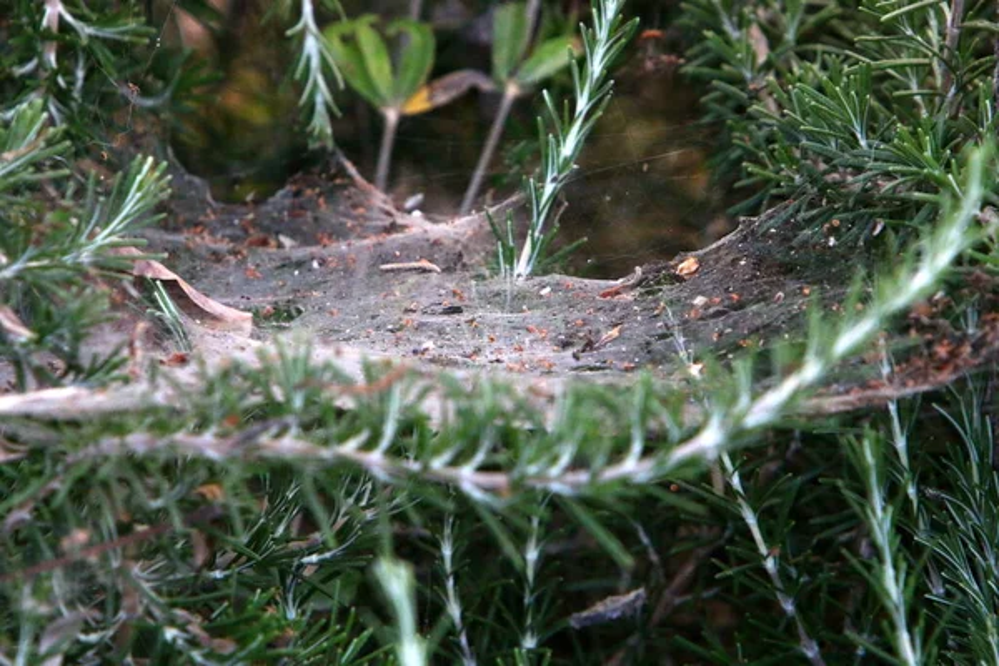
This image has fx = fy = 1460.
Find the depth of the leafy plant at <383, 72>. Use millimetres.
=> 557 millimetres
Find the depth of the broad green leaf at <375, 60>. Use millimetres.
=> 558 millimetres
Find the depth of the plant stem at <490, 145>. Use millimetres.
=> 562 millimetres
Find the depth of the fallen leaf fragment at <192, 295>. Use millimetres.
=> 448 millimetres
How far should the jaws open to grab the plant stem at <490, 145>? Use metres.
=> 0.004 metres
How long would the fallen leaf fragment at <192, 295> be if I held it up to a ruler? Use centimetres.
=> 4.8 centimetres
